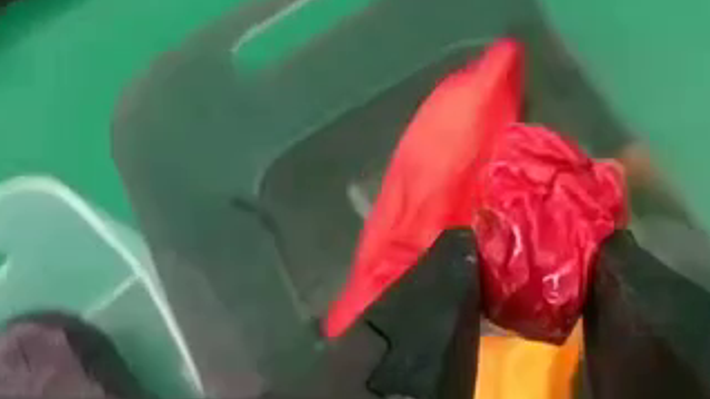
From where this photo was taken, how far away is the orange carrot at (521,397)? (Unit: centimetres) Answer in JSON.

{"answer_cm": 19.3}

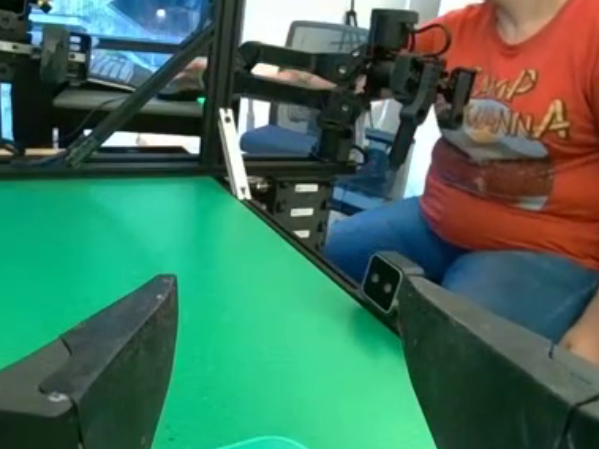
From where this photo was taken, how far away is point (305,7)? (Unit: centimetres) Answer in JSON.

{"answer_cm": 332.4}

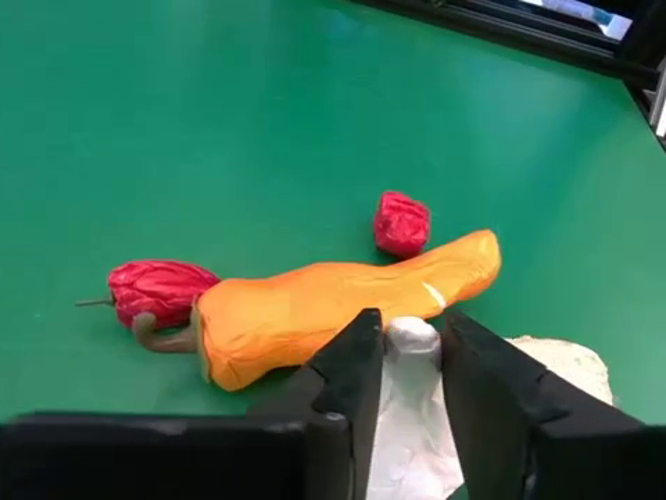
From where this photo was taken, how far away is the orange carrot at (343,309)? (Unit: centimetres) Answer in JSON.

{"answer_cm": 14.8}

